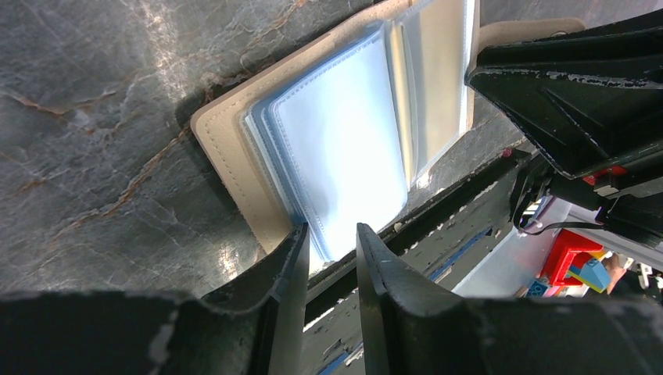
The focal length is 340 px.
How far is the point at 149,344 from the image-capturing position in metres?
0.030

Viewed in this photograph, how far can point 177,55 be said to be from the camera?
0.305 ft

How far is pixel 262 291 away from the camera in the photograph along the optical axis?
0.077 metres

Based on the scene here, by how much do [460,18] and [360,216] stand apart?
11.0 centimetres

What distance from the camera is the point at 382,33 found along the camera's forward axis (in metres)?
0.129

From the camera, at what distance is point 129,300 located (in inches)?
1.31

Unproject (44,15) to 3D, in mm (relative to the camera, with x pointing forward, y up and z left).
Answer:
(73, 38, 63)

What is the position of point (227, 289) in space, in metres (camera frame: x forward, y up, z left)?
(0.078, -0.023, 0.026)

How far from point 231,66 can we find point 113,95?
34mm

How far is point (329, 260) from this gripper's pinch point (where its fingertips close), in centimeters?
2.6

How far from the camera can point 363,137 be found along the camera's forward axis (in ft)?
0.471

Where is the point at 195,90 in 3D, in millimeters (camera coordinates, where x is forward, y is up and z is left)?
(100, 29, 42)

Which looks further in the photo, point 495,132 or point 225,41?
point 495,132

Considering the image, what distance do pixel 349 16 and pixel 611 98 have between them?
0.128 m

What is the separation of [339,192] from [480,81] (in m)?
0.104

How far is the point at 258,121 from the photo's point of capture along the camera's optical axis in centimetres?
11.0

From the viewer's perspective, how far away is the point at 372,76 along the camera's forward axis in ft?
0.434

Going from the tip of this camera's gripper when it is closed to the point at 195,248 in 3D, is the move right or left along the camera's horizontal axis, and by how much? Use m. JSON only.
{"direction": "left", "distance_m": 0.050}

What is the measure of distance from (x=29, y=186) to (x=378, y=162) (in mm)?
122

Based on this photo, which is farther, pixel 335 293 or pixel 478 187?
pixel 478 187

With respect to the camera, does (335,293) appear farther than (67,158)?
Yes

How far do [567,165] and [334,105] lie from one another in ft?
0.465

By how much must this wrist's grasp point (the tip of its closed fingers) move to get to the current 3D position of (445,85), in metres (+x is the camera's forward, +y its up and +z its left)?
(0.029, 0.073, -0.059)

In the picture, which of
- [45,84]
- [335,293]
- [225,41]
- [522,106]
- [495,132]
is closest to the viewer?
[45,84]

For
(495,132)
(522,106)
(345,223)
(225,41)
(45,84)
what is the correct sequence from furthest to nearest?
1. (495,132)
2. (522,106)
3. (345,223)
4. (225,41)
5. (45,84)

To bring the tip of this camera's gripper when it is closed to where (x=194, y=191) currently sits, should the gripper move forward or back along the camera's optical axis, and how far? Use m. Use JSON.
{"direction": "back", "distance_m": 0.036}

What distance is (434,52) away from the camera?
16.0 cm
